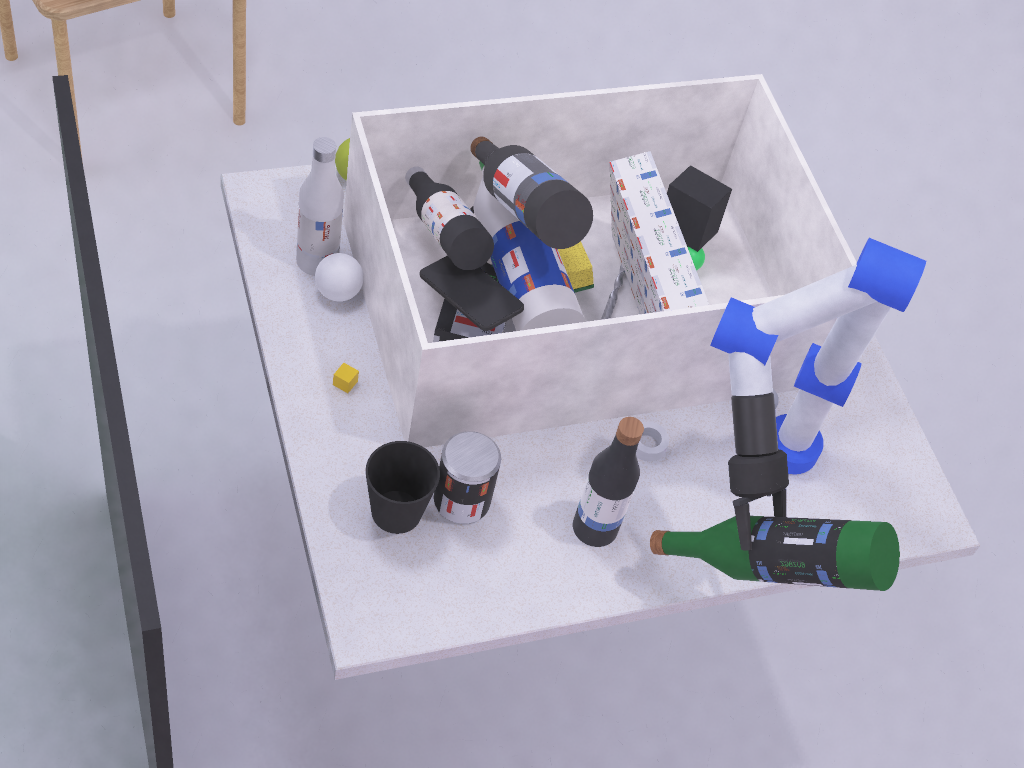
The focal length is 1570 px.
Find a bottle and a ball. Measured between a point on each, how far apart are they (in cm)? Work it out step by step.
Bottle: at (319, 209), depth ≈ 208.9 cm
Ball: at (339, 277), depth ≈ 212.9 cm
Offset across the image ≈ 9.1 cm
Depth offset = 212.9 - 208.9 = 4.0 cm
Straight-line distance = √(offset across the image² + depth offset²) = √(9.1² + 4.0²) = 9.9 cm
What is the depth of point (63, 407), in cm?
301.0
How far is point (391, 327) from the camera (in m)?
2.036
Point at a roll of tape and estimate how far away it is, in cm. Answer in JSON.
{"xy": [659, 437], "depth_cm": 210.7}
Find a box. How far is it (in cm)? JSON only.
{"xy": [651, 239], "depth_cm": 206.9}
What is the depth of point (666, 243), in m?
2.064
